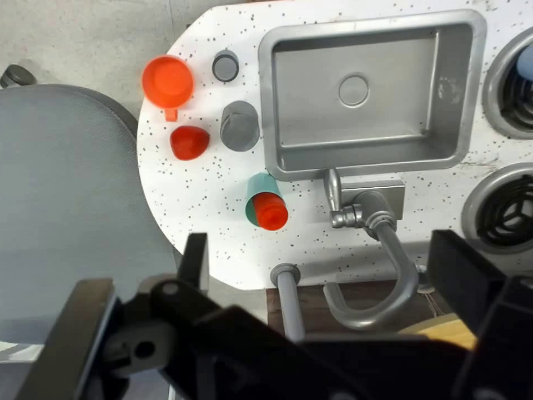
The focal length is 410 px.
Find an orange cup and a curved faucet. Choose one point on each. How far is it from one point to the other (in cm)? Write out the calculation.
Orange cup: at (169, 85), depth ≈ 43.9 cm
Curved faucet: at (368, 214), depth ≈ 46.9 cm
Gap across the image ≈ 26.4 cm
Depth gap = 46.9 - 43.9 = 3.0 cm
Total distance = √(gap across the image² + depth gap²) = √(26.4² + 3.0²) = 26.6 cm
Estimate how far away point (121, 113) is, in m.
0.601
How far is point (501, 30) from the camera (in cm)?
44.1
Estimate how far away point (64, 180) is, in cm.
62.5
